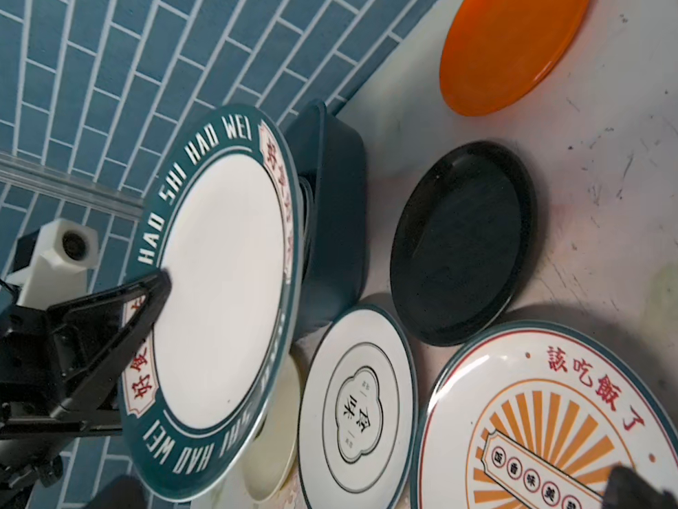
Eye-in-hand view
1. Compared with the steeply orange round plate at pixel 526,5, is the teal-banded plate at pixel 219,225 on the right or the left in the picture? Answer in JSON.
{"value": "left"}
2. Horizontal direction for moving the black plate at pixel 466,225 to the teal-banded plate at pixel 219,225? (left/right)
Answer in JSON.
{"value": "left"}
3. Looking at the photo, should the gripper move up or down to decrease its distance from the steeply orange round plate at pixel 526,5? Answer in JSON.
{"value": "up"}
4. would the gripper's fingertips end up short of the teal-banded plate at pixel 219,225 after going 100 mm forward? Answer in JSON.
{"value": true}
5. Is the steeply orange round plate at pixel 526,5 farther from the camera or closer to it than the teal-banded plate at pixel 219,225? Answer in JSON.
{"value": "farther"}
